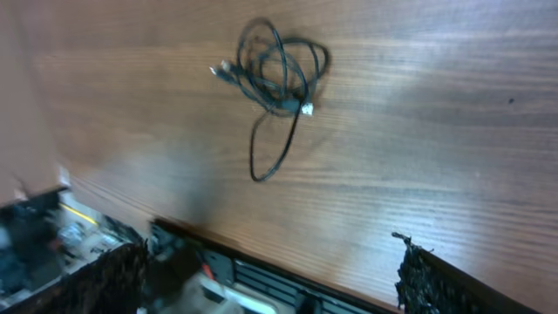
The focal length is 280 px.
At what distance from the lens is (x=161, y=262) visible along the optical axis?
48.8 cm

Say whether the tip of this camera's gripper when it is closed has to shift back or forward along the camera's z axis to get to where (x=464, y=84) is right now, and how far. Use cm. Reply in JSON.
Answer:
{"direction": "forward", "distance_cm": 18.6}

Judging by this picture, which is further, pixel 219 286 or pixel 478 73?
pixel 219 286

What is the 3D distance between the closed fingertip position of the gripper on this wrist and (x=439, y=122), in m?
0.281

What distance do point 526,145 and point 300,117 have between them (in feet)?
0.796

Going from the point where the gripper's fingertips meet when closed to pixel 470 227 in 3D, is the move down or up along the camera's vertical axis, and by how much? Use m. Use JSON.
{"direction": "down", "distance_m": 0.046}

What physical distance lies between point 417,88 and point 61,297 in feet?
1.085

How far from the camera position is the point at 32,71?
2.442ft

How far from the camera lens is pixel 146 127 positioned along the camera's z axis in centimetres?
57.2

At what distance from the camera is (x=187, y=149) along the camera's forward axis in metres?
0.525

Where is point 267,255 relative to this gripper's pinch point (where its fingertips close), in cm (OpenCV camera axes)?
(-1.6, 14.4, 40.9)

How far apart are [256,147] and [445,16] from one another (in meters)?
0.286

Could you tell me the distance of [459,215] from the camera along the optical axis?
321 mm

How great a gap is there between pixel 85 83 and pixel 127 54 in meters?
0.187

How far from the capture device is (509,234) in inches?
11.82

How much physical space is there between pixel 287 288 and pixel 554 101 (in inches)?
16.61

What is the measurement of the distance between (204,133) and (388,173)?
30.5cm

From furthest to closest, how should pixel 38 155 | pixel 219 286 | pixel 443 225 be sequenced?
pixel 38 155 > pixel 219 286 > pixel 443 225

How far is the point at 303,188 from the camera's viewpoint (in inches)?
16.51

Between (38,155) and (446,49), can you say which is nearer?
(446,49)

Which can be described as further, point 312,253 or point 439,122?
point 312,253

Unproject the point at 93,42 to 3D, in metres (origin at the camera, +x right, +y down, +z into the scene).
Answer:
(-0.376, -0.233, 0.577)

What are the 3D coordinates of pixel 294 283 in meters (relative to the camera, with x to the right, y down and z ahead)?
(0.029, 0.210, 0.464)

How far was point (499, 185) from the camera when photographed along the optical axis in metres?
0.291

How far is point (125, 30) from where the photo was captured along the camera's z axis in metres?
0.516

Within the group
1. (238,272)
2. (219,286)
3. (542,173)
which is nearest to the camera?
(542,173)

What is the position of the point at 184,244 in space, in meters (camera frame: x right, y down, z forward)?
(-0.183, 0.176, 0.559)
